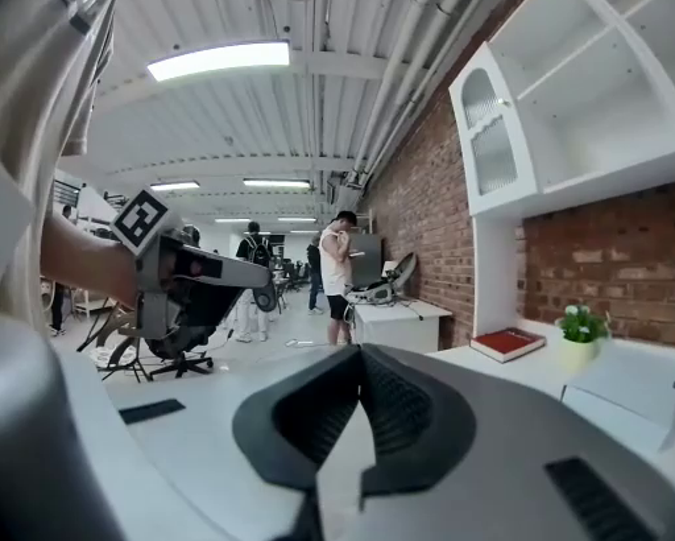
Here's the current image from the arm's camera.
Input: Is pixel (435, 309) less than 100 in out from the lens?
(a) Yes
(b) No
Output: (a)
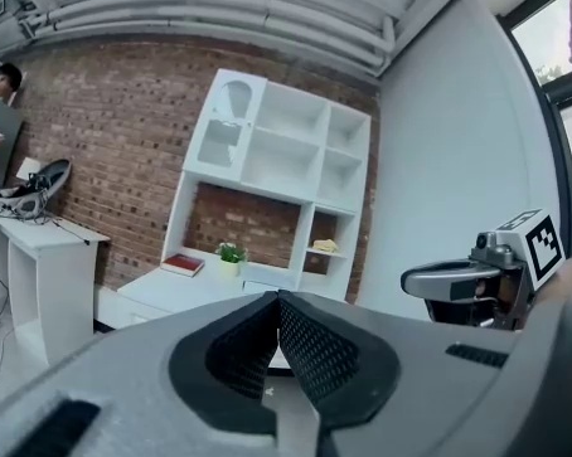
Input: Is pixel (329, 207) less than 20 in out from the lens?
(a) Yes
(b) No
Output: (b)
